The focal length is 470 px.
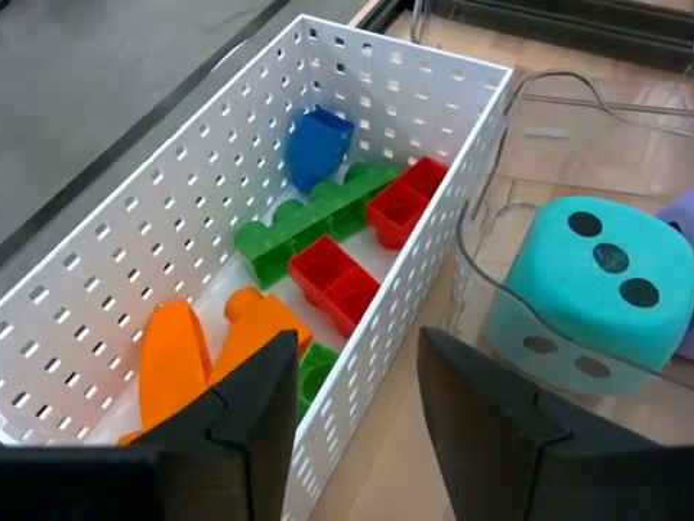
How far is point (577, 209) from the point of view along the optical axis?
10.10 inches

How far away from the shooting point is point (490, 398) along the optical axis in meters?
0.071

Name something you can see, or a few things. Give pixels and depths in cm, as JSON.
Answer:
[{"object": "teal die", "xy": [597, 290], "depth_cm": 23.0}]

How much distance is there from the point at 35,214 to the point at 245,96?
155.6cm

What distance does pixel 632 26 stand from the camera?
18.46 inches

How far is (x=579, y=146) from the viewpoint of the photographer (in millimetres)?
404

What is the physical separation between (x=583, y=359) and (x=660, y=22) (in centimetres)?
39.4

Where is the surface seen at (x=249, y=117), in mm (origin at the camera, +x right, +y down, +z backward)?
(-62, -90, -294)

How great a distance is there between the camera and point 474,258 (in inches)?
13.60

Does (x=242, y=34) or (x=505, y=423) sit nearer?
(x=505, y=423)

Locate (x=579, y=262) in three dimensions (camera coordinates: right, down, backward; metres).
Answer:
(0.114, 0.001, -0.238)

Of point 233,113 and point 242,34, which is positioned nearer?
point 233,113

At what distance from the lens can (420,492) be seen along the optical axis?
0.837 ft

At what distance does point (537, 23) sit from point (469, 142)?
0.335 metres

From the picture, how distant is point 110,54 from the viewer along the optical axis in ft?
6.492

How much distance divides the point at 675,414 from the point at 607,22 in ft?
1.263

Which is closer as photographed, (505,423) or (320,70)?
(505,423)

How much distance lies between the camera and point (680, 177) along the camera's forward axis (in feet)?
1.255
